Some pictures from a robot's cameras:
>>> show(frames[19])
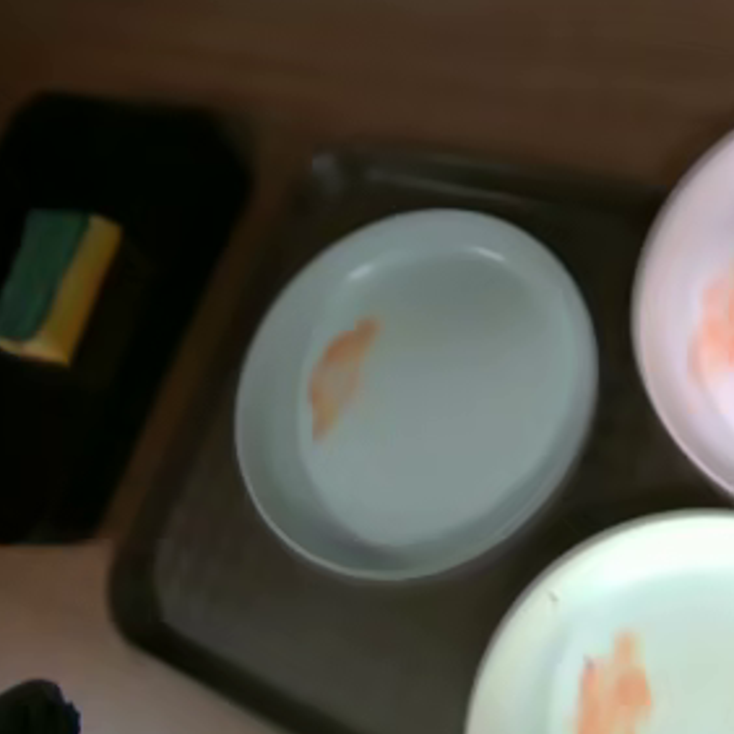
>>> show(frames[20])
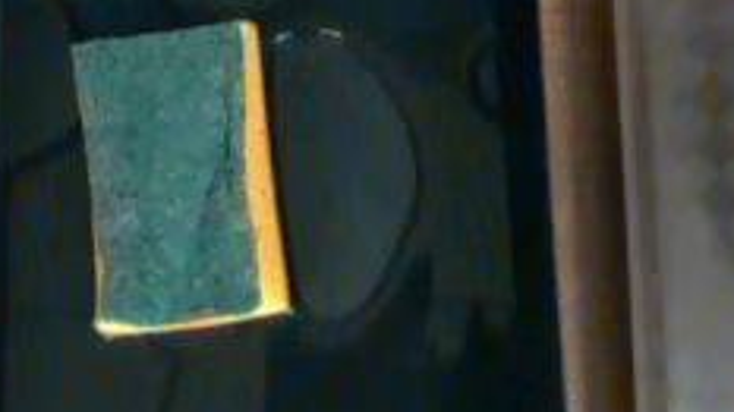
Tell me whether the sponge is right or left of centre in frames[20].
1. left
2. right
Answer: 1. left
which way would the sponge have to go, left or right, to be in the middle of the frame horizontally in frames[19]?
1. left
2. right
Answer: 2. right
